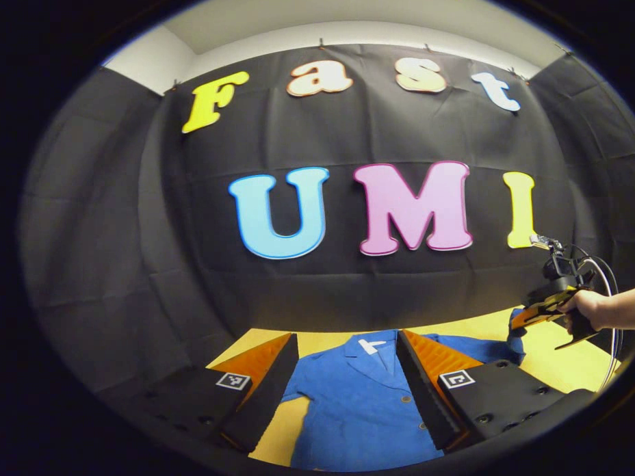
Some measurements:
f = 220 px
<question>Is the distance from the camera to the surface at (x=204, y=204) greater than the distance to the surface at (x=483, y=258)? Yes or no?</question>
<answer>Yes.</answer>
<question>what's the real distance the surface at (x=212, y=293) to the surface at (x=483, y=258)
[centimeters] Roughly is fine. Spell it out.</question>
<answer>One hundred five centimetres.</answer>
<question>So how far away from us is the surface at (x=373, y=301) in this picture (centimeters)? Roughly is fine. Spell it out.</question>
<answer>Sixty-nine centimetres.</answer>
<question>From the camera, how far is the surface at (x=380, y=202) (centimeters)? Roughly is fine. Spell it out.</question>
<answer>Sixty-one centimetres.</answer>
